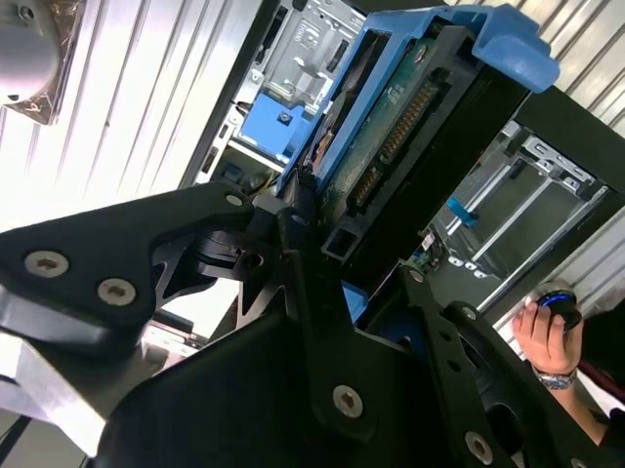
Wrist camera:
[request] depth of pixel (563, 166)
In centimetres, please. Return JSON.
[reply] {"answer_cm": 33.9}
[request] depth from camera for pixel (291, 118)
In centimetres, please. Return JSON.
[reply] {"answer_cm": 31.7}
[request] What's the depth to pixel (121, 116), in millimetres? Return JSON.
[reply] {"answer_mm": 489}
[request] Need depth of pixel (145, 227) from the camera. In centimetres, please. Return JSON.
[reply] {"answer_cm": 8.4}
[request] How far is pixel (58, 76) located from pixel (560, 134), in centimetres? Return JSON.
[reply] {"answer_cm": 53.5}
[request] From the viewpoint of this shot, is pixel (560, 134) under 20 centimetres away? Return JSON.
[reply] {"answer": false}
